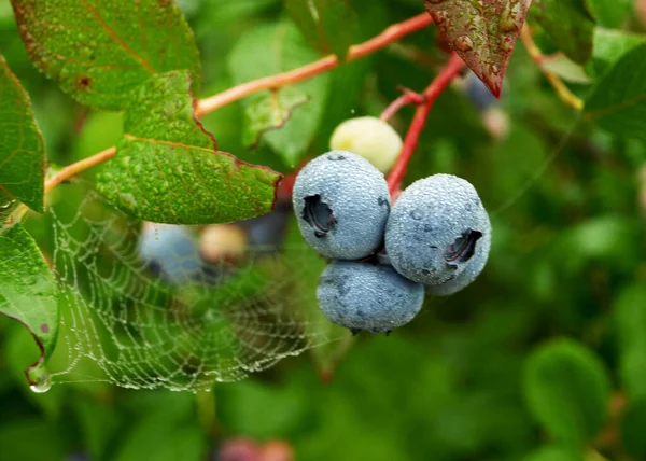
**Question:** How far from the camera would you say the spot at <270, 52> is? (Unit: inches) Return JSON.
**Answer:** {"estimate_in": 7.9}

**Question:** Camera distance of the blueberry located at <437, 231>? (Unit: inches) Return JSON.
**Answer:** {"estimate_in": 5.2}

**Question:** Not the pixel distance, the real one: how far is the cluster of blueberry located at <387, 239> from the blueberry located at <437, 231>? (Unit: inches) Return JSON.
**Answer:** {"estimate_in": 0.3}

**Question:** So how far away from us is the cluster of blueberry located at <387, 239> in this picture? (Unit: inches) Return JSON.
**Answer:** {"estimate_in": 5.4}

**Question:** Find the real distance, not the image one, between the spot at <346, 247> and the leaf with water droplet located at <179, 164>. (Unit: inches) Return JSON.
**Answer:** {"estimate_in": 1.0}

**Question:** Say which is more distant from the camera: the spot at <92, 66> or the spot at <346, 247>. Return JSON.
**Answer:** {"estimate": "spot at <92, 66>"}

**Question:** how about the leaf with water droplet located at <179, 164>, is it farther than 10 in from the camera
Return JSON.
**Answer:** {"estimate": false}

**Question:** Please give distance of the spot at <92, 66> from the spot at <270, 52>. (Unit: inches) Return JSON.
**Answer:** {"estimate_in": 2.0}

